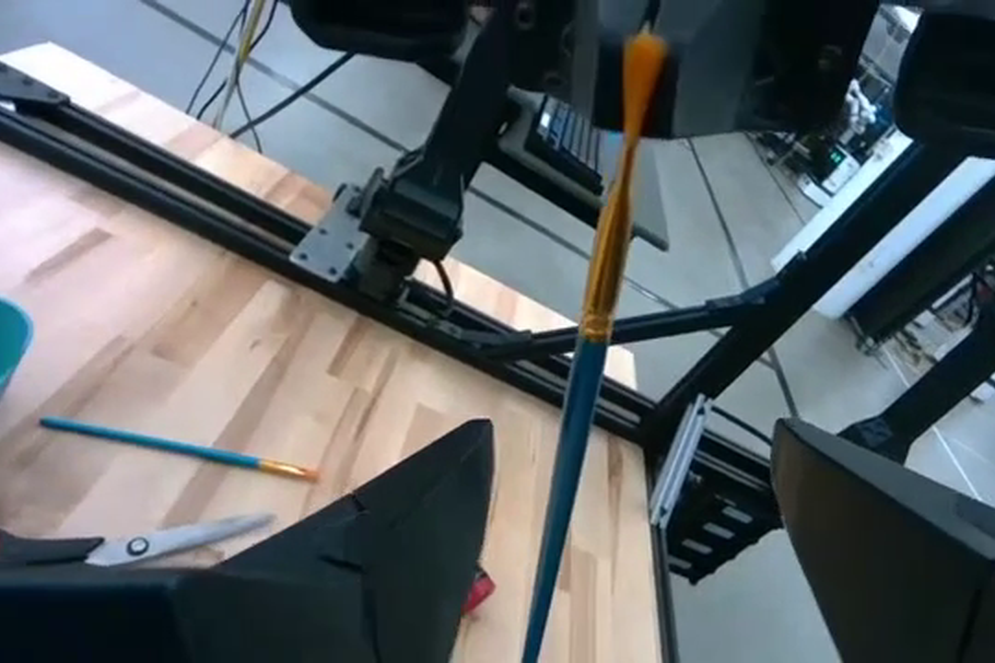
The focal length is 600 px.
How much more forward travel do the fingers need to be level with the teal bin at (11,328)? In centimeters, please.
approximately 24.2 cm
If the gripper were to line up with the teal bin, would it shift left or right?
left
